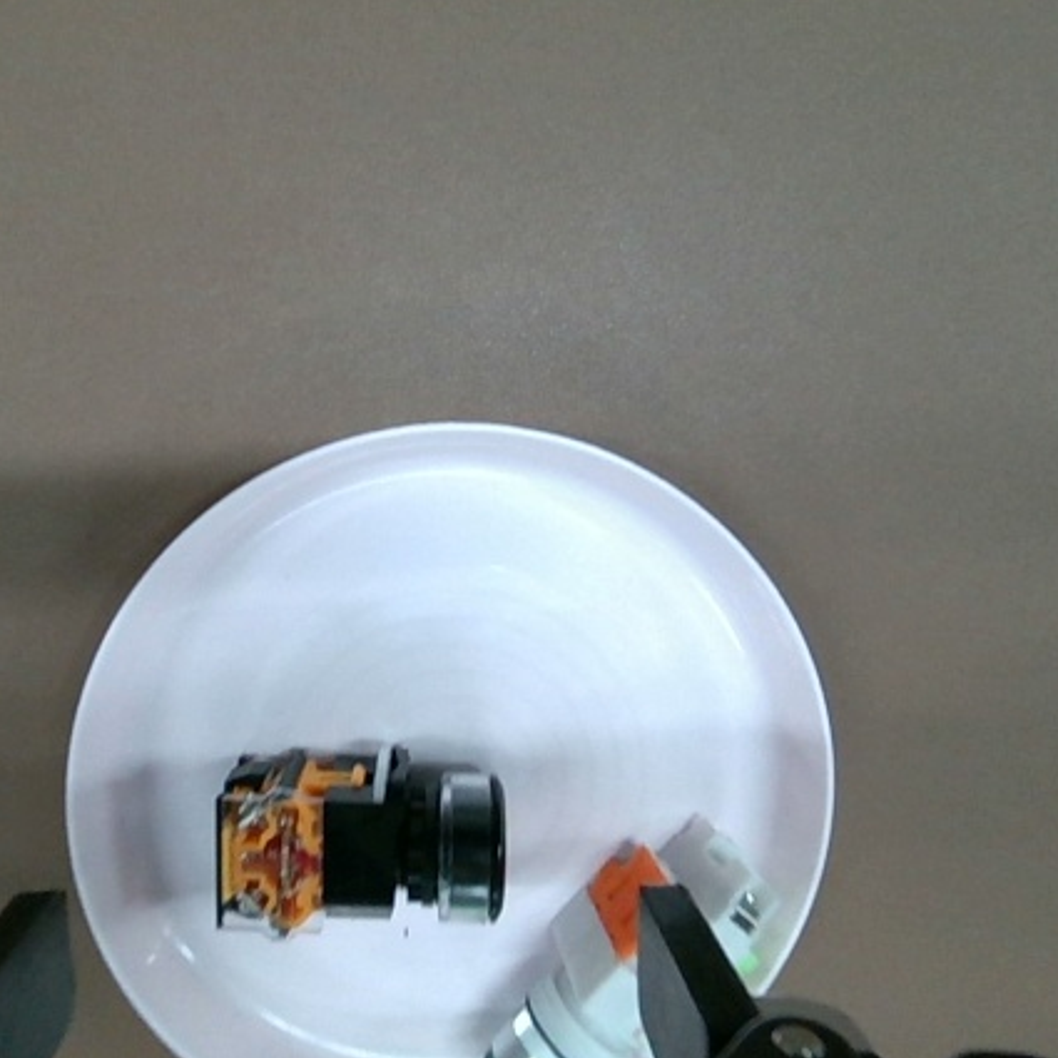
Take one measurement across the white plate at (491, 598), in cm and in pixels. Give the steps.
Physical size ≈ 18.4 cm
Edges: (128, 997), (752, 561)
Size in pixels = √((752 - 128)² + (997 - 561)²) = 761 px
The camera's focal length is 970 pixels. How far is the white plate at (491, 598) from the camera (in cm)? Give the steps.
Distance = focal length × physical size / size in pixels = 970 × 18.4 / 761 = 23.5 cm
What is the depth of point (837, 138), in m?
0.231
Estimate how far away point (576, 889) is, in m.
0.251
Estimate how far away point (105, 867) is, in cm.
23.5
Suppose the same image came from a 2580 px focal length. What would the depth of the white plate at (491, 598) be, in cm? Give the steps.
Distance = focal length × physical size / size in pixels = 2580 × 18.4 / 761 = 62.4 cm
